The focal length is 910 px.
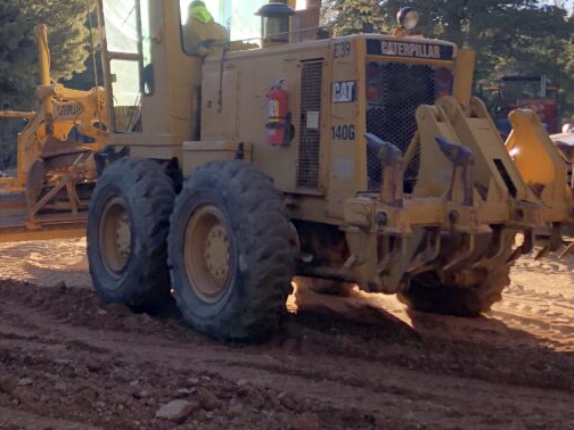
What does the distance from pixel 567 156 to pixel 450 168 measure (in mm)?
1047

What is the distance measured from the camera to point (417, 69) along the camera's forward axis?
6.80 m

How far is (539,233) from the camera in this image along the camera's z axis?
613 cm

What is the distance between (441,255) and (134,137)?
335 cm

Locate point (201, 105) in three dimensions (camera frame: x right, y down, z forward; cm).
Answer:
(-73, -93, 766)

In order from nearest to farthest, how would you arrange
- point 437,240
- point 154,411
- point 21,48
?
1. point 154,411
2. point 437,240
3. point 21,48

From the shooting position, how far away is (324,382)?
18.0 ft

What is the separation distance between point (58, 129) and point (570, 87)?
29.2 metres

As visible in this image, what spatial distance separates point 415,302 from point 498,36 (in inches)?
769

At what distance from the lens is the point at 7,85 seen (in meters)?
23.7

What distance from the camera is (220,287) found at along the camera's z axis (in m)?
6.68

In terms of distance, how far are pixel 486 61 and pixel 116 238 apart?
73.8ft

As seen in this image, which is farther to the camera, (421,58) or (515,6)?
(515,6)

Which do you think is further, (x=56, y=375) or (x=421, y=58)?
(x=421, y=58)

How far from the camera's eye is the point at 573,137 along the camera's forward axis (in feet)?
35.7

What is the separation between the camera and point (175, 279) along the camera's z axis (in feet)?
22.4

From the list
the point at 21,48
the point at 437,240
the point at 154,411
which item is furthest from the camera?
the point at 21,48

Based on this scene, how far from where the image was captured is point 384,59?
21.4 feet

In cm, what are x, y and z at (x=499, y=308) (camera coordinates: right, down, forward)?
(185, 81, 814)

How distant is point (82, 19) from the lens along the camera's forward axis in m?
23.7

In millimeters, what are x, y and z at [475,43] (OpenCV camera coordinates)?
(5360, -4897, 26056)

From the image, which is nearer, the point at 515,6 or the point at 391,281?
the point at 391,281

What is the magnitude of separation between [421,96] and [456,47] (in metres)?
0.59
